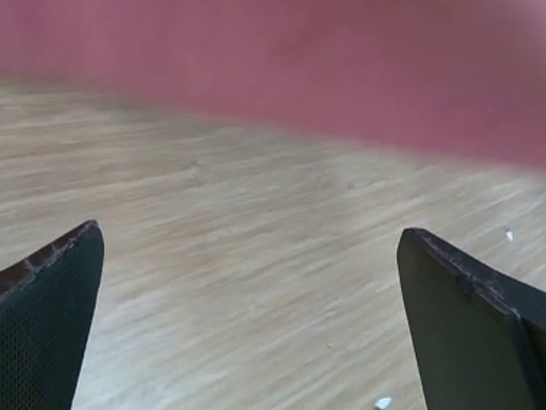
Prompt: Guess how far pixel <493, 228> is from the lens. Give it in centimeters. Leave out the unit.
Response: 57.4

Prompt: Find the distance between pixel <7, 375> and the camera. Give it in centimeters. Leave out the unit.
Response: 9.5

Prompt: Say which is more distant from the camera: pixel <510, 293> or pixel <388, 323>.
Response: pixel <388, 323>

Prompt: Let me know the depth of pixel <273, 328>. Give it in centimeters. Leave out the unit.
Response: 35.4

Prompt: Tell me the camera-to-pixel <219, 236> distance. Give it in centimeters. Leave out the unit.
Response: 34.5

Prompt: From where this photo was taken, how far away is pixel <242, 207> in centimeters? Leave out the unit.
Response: 36.3

